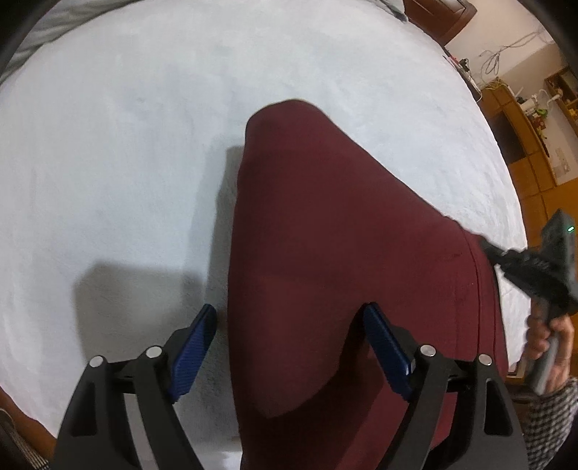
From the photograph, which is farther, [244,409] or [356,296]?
[356,296]

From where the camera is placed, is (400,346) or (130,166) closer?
(400,346)

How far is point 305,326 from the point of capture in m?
0.102

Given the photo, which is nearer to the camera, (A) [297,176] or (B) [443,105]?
(A) [297,176]

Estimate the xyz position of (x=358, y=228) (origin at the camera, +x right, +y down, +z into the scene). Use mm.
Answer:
(43, -4, 133)

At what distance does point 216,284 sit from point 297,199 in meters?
0.073

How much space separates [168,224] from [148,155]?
0.197 feet

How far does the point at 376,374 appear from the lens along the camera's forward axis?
0.347 feet

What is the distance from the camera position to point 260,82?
0.197 meters

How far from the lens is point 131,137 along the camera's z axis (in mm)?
134

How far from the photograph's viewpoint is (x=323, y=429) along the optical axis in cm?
8.3

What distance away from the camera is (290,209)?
0.120 meters

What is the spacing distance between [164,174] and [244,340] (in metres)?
0.124

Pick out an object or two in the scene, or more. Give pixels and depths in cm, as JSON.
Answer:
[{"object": "white bed", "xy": [144, 143], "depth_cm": 13.7}]

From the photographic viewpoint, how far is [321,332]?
10.4cm

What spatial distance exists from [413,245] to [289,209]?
0.103m

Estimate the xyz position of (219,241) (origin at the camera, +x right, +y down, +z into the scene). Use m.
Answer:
(-0.046, 0.004, 0.142)

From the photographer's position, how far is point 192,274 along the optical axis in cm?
13.0
